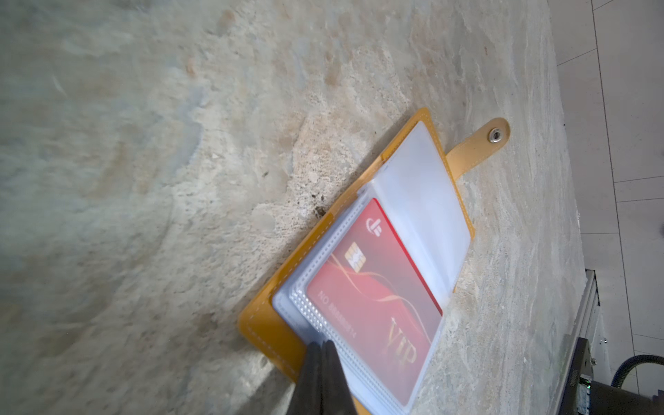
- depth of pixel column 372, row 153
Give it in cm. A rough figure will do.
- Roughly 13 centimeters
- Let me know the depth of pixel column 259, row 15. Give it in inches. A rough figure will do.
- Roughly 4 inches
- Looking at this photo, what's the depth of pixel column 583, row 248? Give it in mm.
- Roughly 495 millimeters
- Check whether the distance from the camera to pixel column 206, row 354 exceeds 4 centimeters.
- Yes
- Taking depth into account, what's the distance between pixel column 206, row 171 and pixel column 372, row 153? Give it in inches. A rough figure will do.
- Roughly 3 inches
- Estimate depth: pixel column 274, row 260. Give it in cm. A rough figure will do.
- Roughly 9 centimeters
